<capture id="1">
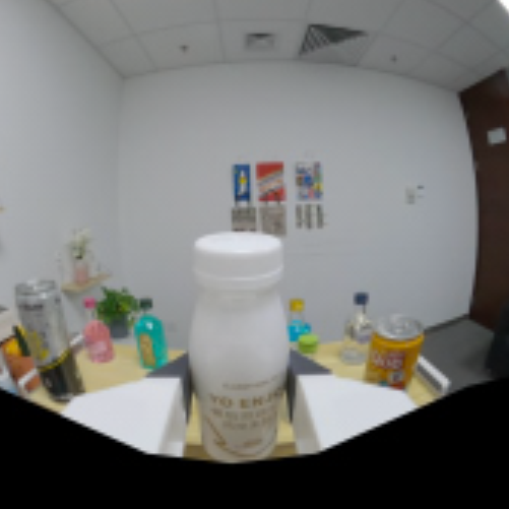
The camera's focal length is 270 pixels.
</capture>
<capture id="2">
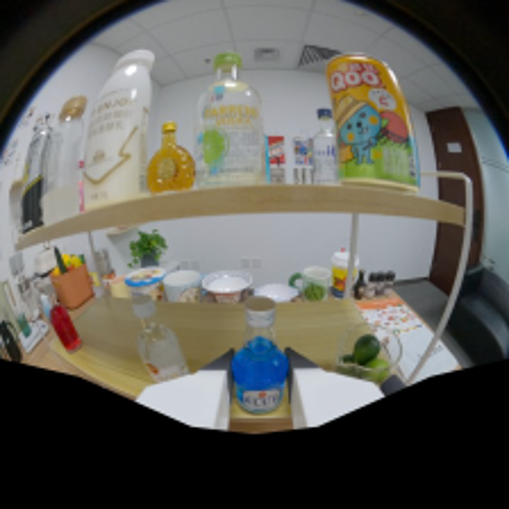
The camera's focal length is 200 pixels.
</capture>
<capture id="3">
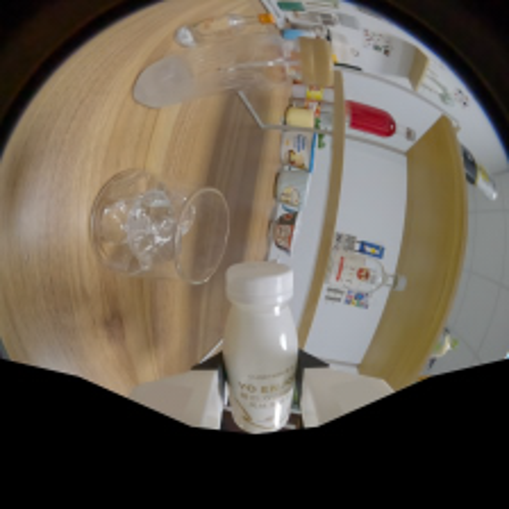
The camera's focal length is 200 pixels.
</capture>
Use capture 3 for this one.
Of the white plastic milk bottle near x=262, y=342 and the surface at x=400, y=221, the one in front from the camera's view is the white plastic milk bottle near x=262, y=342.
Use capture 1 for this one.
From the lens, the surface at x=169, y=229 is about 79.1 inches away.
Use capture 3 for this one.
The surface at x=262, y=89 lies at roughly 12.2 inches from the camera.
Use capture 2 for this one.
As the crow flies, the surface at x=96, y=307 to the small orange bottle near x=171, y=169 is 11.8 inches.
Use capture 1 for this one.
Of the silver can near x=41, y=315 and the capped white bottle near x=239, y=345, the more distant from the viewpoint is the silver can.
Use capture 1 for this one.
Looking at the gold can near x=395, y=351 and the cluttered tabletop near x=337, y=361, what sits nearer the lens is the gold can.
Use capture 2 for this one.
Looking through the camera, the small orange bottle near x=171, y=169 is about 7.5 inches away.
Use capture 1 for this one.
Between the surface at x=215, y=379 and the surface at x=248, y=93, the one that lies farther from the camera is the surface at x=248, y=93.
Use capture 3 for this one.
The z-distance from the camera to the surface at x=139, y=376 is 6.7 inches.
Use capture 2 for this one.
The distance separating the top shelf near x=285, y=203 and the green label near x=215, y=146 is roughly 1.8 inches.
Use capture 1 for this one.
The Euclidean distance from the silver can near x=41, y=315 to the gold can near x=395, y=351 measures 13.0 inches.
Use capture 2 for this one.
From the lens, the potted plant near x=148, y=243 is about 50.2 inches away.
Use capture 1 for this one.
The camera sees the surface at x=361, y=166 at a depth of 78.2 inches.
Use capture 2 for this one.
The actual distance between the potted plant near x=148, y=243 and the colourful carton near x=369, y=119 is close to 57.3 inches.
